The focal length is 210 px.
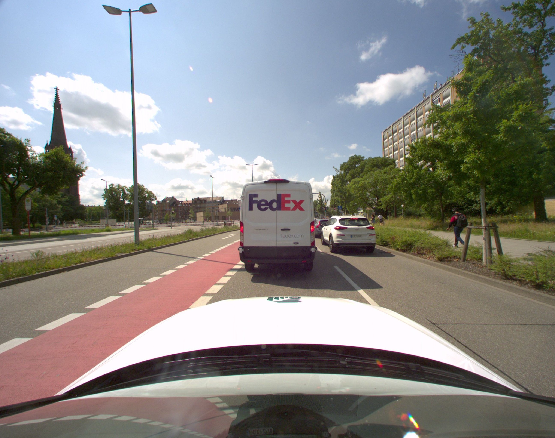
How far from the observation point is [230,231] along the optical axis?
77.0 feet

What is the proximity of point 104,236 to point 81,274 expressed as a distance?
20845 millimetres

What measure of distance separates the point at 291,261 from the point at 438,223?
56.2ft

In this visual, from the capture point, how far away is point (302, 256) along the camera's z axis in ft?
16.9

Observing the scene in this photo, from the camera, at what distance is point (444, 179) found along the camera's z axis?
6.27 metres

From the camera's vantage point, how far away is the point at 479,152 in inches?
214

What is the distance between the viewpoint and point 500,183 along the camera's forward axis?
1348 centimetres

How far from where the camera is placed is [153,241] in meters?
10.9

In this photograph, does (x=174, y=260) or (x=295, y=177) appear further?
(x=174, y=260)

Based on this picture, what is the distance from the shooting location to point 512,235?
34.4ft

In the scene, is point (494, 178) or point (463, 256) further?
point (494, 178)

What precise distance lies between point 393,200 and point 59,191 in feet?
135

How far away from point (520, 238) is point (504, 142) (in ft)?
27.1

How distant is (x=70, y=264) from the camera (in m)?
6.44

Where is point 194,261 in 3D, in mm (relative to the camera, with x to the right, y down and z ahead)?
(-3130, 1561, 7505)

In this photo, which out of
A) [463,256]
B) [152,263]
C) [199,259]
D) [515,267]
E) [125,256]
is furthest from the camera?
[125,256]

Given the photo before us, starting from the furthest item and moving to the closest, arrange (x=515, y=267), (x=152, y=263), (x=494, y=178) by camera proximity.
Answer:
(x=494, y=178) > (x=152, y=263) > (x=515, y=267)

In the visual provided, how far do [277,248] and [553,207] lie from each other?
2907cm

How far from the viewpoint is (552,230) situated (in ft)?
30.4

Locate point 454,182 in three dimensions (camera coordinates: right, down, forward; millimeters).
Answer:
(4965, -1001, 5949)

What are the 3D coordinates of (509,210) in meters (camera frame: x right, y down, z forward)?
(24.75, -0.77, 22.58)

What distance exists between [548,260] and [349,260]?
453 centimetres
